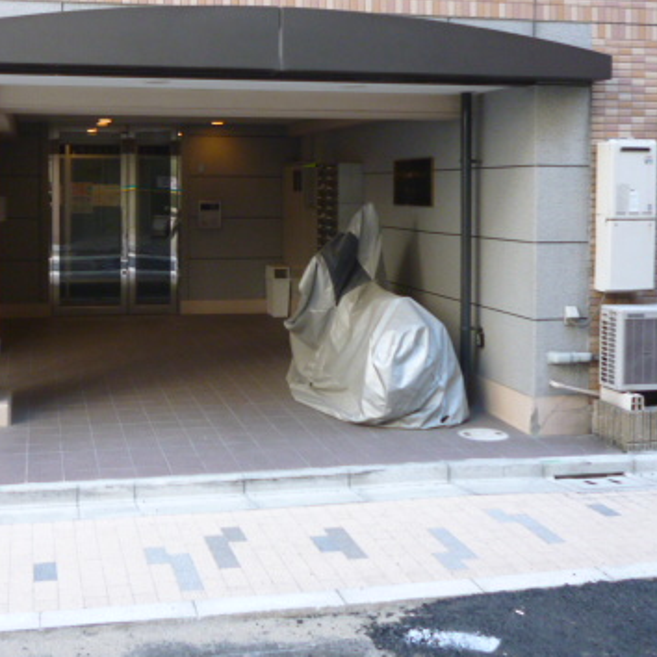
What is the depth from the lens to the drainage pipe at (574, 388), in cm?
616.5
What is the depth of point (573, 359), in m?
6.198
